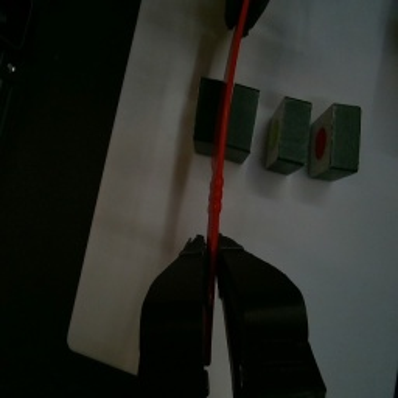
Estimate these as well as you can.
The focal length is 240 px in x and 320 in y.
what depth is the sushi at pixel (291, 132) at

roughly 17.2 cm

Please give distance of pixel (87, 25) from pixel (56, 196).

roughly 12.2 cm

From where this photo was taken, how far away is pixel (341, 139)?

roughly 16.6 cm

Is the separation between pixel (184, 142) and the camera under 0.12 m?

no

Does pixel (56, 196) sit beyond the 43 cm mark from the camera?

no

